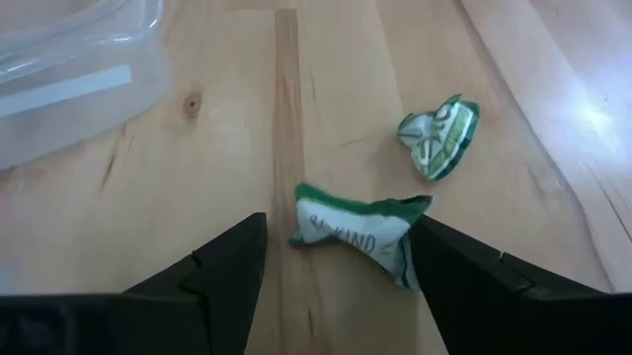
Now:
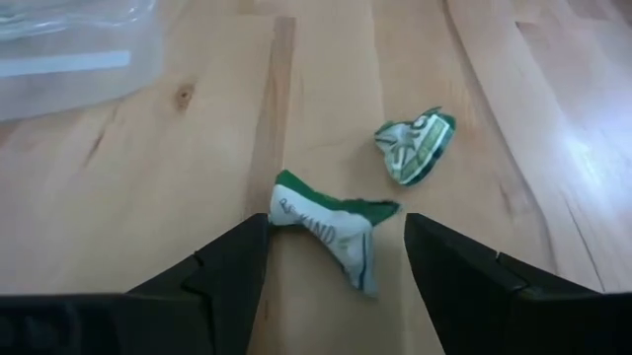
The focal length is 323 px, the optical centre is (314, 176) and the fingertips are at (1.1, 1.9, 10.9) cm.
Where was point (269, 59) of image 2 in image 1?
[275, 57]
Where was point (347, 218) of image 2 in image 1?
[383, 222]
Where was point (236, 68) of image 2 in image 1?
[242, 70]
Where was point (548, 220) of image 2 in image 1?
[581, 200]
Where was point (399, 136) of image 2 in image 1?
[423, 129]
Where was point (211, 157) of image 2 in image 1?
[229, 168]
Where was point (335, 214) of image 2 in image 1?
[368, 220]
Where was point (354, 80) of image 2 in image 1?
[366, 72]
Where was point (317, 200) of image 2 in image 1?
[346, 208]
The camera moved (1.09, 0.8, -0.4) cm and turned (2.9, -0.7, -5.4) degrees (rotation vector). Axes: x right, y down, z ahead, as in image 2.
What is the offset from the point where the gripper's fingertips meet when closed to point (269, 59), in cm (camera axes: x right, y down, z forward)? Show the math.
Same point in image 1: (275, 57)
Lens distortion: small
Corrected for the turn = (275, 57) rotated by (-2.9, 0.7, 5.4) degrees = (290, 72)
Parallax in x = 290 − 269 = 21 px
Pixels from centre = 290 − 314 = -24 px
Depth = (focal length × move right − pixels from centre × move ahead) ÷ parallax = (323 × 1.09 − (-24) × (-0.4)) ÷ 21 = (352.07 − 9.6) ÷ 21 = 342.47 ÷ 21 = 16.3 cm
Right of the camera = (x − centre x) × depth ÷ focal length = (269 − 314) × 16.3 ÷ 323 = -2.3 cm
Down from the camera = (y − centre y) × depth ÷ focal length = (59 − 176) × 16.3 ÷ 323 = -5.9 cm
From the fingertips = (right, down, depth) − fingertips = (-2.3, -5.9, 16.3) − (1.1, 1.9, 10.9) = (-3.4, -7.8, 5.4) cm
Between the fingers? no
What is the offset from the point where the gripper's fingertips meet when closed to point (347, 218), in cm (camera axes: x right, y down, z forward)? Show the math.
Same point in image 1: (383, 222)
Lens distortion: small
Corrected for the turn = (383, 222) rotated by (-2.9, 0.7, 5.4) degrees = (382, 246)
Parallax in x = 382 − 347 = 35 px
Pixels from centre = 382 − 314 = 68 px
Depth = (focal length × move right − pixels from centre × move ahead) ÷ parallax = (323 × 1.09 − 68 × (-0.4)) ÷ 35 = (352.07 − (-27.2)) ÷ 35 = 379.27 ÷ 35 = 10.8 cm
Right of the camera = (x − centre x) × depth ÷ focal length = (347 − 314) × 10.8 ÷ 323 = 1.1 cm
Down from the camera = (y − centre y) × depth ÷ focal length = (218 − 176) × 10.8 ÷ 323 = 1.4 cm
From the fingertips = (right, down, depth) − fingertips = (1.1, 1.4, 10.8) − (1.1, 1.9, 10.9) = (0.0, -0.5, -0.1) cm
Between the fingers? yes
